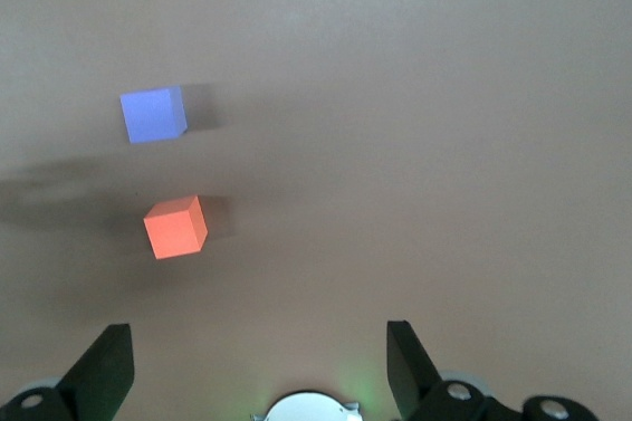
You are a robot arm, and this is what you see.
Query: With the blue block at pixel column 153, row 113 as the fixed target, is the orange block at pixel column 175, row 225 moved down or up in the image?
Result: Up
Query: Does the blue block at pixel column 153, row 113 have to shift right or left so it's in the horizontal middle of the photo?
Result: Right
Query: Which way, right or left, should the orange block at pixel column 175, row 225 be shifted to be centred horizontally in the image?
Result: Right
